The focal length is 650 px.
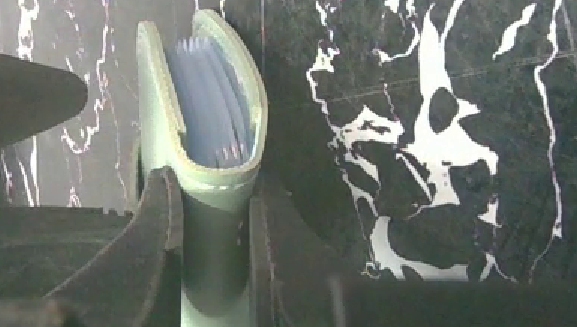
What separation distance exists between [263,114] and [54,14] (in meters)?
0.15

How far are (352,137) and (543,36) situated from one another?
5.2 cm

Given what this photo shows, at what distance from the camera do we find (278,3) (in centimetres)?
16.0

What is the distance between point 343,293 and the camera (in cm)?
3.9

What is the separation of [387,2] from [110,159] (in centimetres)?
15.6

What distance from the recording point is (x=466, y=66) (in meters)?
0.13

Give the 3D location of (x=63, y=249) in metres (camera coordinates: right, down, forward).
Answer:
(-0.049, 0.019, 0.139)

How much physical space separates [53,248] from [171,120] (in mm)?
37

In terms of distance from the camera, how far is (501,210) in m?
0.13

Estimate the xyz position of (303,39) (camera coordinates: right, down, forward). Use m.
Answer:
(0.003, -0.030, 0.157)

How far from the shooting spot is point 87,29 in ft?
0.79

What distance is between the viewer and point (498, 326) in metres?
0.04

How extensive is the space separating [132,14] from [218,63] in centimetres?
7.5

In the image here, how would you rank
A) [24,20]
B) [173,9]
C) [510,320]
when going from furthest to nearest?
[24,20] → [173,9] → [510,320]

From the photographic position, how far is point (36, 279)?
0.449 feet

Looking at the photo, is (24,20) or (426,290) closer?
(426,290)

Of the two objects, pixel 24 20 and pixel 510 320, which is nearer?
pixel 510 320

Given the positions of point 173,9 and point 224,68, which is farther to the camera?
point 173,9

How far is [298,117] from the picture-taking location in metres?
0.17

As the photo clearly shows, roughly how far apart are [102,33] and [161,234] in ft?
0.47

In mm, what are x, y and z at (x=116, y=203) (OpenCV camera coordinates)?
(-72, 16, 266)

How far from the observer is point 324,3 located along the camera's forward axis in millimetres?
149

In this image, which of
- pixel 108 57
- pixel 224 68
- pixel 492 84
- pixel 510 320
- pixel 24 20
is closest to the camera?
pixel 510 320
